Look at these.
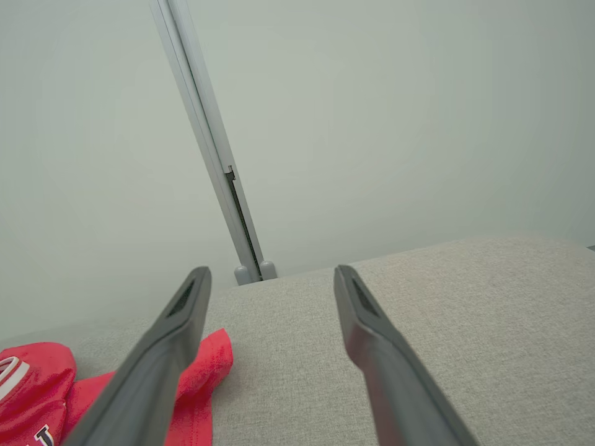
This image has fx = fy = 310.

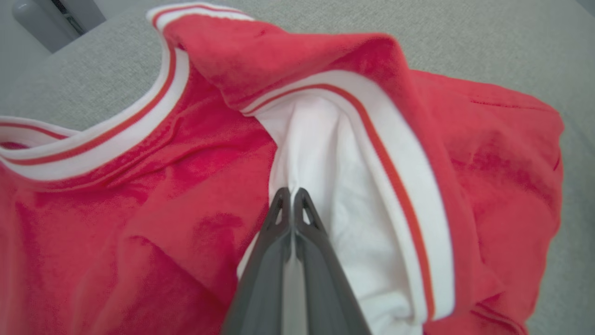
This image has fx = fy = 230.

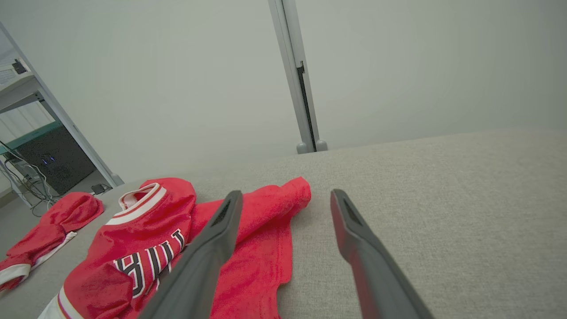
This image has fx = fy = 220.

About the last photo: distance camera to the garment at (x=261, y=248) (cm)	24.2
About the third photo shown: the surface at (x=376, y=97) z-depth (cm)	66.1
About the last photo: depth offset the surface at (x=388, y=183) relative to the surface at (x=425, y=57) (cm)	-27.0
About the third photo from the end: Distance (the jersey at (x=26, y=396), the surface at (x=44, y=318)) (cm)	80.9
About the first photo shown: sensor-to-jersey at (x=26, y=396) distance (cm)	23.5
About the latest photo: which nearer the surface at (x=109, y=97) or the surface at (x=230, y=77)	surface at (x=230, y=77)
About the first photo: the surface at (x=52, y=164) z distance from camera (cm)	68.1
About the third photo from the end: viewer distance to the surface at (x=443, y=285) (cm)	36.8
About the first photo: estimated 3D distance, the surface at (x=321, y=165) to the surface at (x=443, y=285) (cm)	42.4
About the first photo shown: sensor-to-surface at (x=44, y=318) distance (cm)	83.4
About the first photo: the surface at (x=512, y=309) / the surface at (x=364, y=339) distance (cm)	30.7
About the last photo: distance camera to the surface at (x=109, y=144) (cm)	97.1
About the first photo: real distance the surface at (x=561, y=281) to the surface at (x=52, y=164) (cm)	95.0
